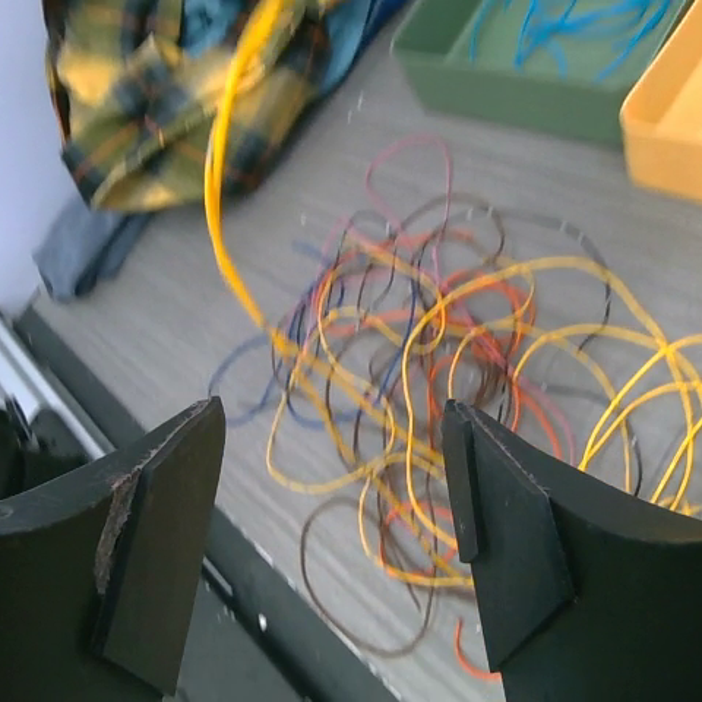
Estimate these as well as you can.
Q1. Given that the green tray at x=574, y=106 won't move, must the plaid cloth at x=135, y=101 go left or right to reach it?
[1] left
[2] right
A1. 2

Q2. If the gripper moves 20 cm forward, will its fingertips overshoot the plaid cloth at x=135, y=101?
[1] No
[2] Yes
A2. 1

